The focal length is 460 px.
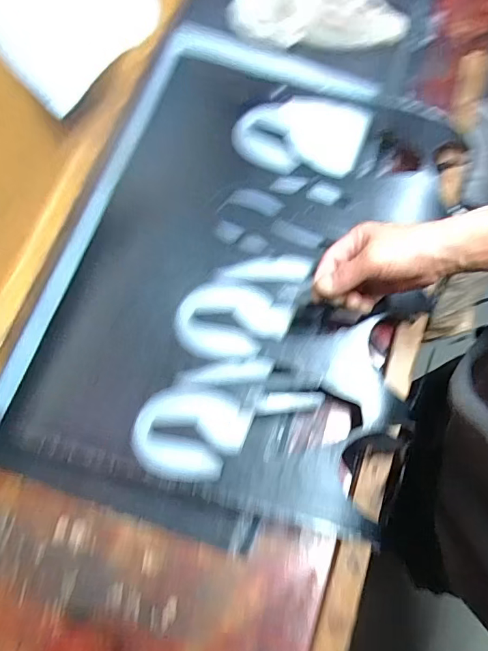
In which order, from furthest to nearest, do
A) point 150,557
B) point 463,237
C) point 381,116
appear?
point 381,116 > point 150,557 > point 463,237

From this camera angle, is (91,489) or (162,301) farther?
(162,301)

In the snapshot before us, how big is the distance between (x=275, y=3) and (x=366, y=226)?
0.507 meters

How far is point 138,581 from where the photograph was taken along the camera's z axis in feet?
1.569

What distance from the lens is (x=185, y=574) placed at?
0.479m

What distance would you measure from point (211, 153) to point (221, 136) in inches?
1.27

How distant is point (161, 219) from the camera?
615 millimetres

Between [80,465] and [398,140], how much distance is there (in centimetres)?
59.5

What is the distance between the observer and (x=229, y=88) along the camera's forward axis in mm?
703

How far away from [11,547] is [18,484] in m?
0.067

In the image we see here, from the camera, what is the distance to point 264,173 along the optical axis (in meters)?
0.653

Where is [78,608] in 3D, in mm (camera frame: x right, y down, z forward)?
(-173, 298, 468)

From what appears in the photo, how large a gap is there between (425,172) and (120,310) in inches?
17.07

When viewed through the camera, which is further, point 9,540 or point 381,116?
point 381,116

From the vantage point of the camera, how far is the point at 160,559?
1.591 feet

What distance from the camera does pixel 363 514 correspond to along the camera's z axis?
1.509ft

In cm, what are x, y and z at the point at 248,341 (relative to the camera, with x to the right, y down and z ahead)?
(0.8, 2.1, 54.0)

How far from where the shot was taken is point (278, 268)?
580 mm

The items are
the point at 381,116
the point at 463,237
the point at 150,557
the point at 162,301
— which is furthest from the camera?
the point at 381,116

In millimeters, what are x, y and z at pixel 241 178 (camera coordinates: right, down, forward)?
(0, -193, 646)

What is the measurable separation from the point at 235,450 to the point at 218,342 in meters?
0.128

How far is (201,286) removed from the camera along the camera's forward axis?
580 millimetres

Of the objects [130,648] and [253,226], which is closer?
[130,648]
